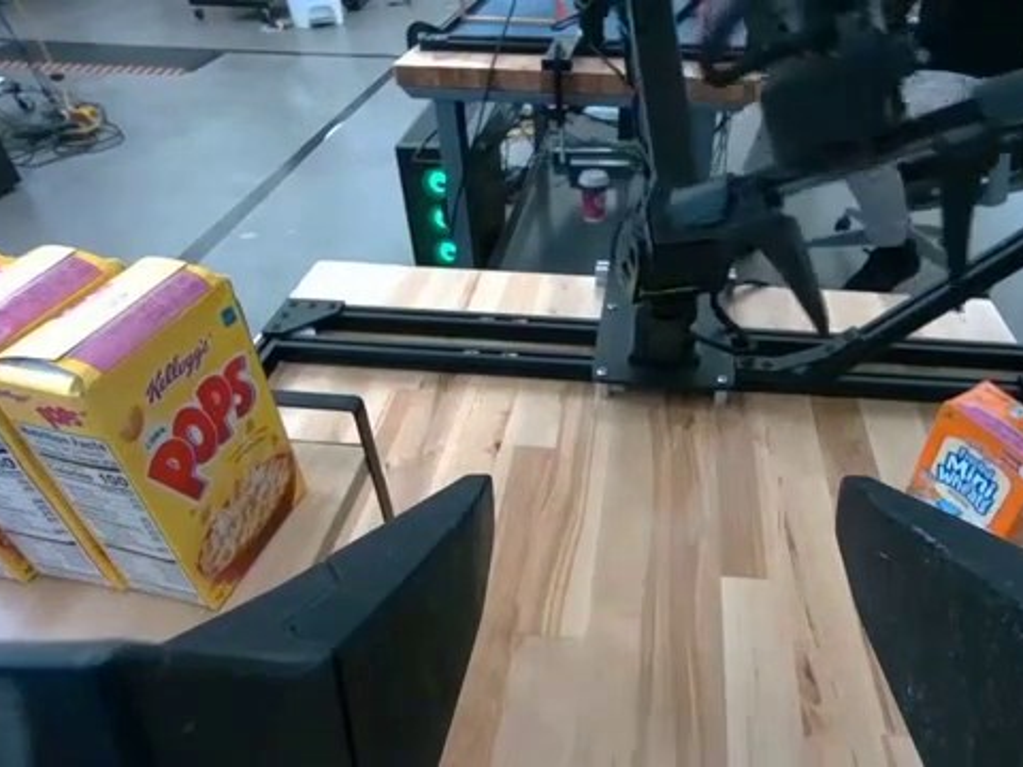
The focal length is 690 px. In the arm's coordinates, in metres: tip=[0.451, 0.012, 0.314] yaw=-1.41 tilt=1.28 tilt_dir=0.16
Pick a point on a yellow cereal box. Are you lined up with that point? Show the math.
Yellow cereal box: pixel (131, 393)
Going straight down, the gripper lands: below the picture
Gap right in the picture ~ -0.171 m
Gap up in the picture ~ 0.107 m
Picture right, in the arm's axes = (cos(yaw), sin(yaw)) = (cos(-1.41), sin(-1.41)) = (0.160, -0.987)
Picture up, in the arm's axes = (-sin(yaw), cos(yaw)) = (0.987, 0.160)
Move = gap right * picture right + gap up * picture up = -0.171 * (0.160, -0.987) + 0.107 * (0.987, 0.160) = (0.078, 0.186) m
Goal = tip + move = (0.451, 0.012) + (0.078, 0.186) = (0.529, 0.198) m
Distance to move = sqrt(0.078**2 + 0.186**2) = 0.202 m
Lined up (within 0.02 m)? 0.202 >= 0.02, so no
